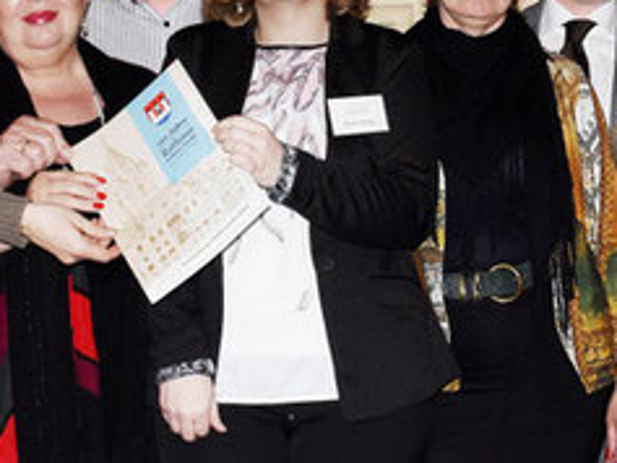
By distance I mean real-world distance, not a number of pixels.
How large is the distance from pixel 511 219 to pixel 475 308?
195 mm

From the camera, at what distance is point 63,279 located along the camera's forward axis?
2209mm

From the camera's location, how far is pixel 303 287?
2216 mm

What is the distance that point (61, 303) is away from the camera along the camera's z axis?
219cm

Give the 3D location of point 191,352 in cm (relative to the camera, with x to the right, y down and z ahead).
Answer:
(-21, 21, 219)

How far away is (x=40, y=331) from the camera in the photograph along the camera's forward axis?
216cm

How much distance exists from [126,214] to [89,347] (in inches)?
10.1

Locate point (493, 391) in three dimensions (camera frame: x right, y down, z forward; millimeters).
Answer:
(366, 316, 2417)

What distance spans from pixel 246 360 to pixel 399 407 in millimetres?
284

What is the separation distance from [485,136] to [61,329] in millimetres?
931

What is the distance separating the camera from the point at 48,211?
215 cm

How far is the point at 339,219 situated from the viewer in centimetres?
212

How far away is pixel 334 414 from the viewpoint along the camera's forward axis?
2.18 metres

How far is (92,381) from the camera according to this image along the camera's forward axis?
86.2 inches

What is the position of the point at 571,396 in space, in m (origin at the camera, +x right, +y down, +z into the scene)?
(0.53, 0.33, 2.45)

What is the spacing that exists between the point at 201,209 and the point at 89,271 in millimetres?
279

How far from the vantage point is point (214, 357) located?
7.22 feet

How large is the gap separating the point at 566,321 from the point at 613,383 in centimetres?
18
